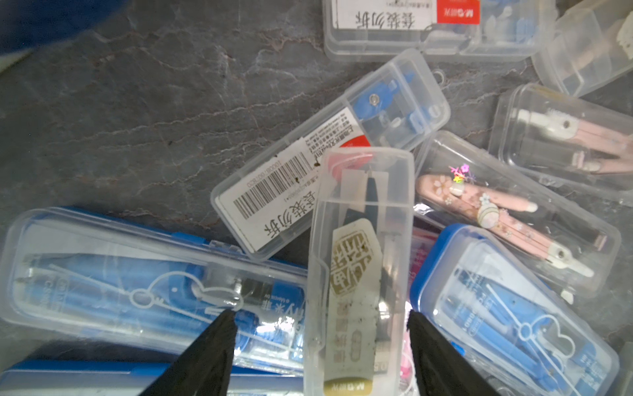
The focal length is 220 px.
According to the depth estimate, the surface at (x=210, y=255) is 9.9 cm from the camera.
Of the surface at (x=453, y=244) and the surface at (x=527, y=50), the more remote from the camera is the surface at (x=527, y=50).
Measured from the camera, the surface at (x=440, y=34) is 11.2 cm away.
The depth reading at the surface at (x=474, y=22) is 11.4 cm.
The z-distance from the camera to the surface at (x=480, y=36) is 11.7 cm.
